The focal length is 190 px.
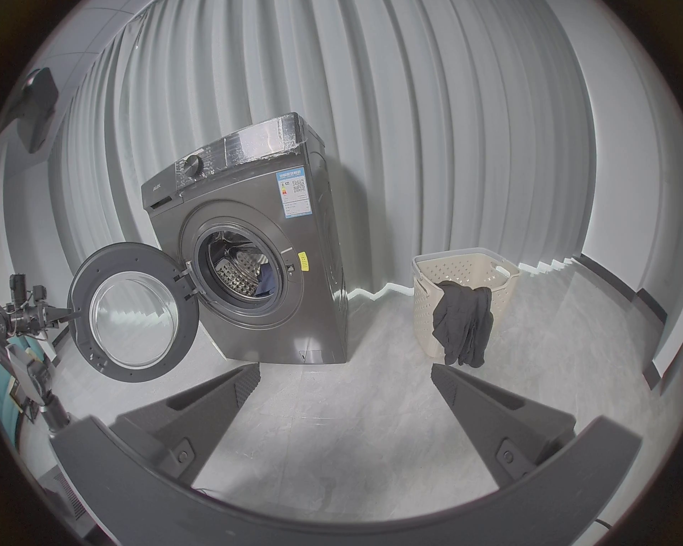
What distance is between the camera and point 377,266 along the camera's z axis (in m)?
1.042

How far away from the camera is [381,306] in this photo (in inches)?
40.13

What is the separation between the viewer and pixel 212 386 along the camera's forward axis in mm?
63

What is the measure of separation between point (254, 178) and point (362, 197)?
23.07 inches

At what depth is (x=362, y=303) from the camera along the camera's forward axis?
3.512 feet

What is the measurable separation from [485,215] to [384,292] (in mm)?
784

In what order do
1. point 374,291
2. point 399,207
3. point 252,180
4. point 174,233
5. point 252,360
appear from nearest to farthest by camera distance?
point 252,180, point 174,233, point 252,360, point 399,207, point 374,291

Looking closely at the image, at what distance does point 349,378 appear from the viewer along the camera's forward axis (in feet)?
2.179

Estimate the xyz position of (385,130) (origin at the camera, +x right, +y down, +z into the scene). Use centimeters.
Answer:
(21.7, -69.5, 75.1)

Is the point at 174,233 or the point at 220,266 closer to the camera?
the point at 174,233

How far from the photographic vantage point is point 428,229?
961mm

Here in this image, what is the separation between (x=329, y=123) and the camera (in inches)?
28.90

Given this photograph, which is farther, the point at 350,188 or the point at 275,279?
the point at 350,188

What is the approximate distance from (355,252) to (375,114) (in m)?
0.737

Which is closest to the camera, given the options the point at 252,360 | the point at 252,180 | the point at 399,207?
the point at 252,180

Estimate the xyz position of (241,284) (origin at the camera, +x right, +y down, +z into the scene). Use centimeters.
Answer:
(-47.9, 5.7, 82.5)

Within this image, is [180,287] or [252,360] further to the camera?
[252,360]

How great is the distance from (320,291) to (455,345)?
1.471 ft

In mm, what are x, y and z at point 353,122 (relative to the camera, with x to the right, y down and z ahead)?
(54, -687, 698)

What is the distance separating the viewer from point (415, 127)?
0.691 meters

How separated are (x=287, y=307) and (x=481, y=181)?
114.1 cm

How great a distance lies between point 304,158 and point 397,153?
0.634m

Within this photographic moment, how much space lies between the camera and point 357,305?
1064 millimetres
